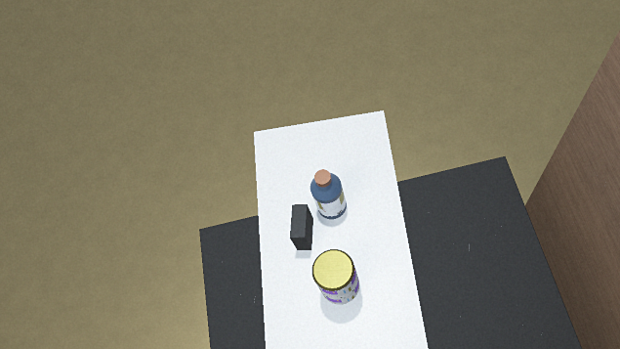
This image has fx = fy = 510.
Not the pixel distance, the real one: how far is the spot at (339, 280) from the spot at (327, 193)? 6.5 inches
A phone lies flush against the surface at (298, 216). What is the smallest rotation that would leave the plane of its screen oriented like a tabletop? 0°
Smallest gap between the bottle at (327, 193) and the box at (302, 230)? 0.6 inches
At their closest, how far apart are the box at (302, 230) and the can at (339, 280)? 2.2 inches
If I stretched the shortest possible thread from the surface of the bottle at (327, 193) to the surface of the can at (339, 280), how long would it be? 3.9 inches
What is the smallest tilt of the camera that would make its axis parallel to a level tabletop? 61°
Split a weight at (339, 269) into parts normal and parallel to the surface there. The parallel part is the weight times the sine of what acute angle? 0°
